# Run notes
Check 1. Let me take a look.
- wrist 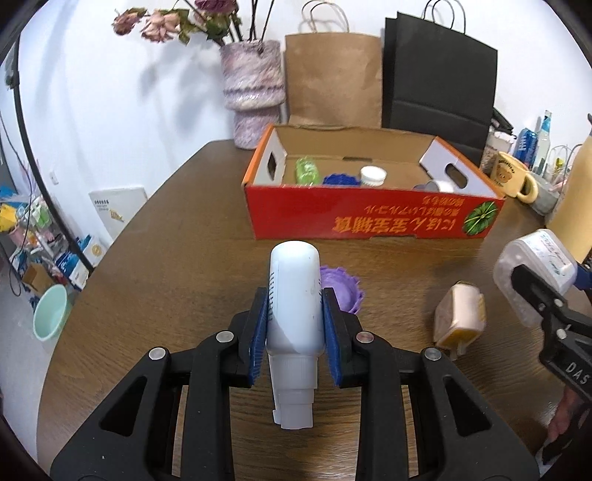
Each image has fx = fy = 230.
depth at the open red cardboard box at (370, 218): 226 mm
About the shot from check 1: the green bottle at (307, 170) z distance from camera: 306 mm
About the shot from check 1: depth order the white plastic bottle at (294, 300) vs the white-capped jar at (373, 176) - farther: the white-capped jar
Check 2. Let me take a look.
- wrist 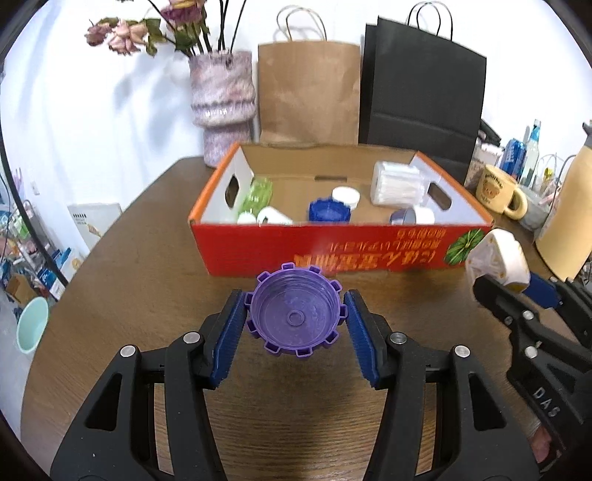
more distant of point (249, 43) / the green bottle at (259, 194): point (249, 43)
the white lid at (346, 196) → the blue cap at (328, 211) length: 52 mm
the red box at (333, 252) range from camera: 200 mm
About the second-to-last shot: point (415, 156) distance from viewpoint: 393 mm
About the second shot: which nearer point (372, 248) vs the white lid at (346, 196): point (372, 248)
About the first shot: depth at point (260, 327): 85 mm
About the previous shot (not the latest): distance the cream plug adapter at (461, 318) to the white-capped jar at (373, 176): 253 mm
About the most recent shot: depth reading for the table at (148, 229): 280 mm
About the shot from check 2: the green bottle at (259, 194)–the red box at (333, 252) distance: 142 mm
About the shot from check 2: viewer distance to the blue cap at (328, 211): 286 mm
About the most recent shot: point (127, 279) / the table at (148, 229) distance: 93 mm
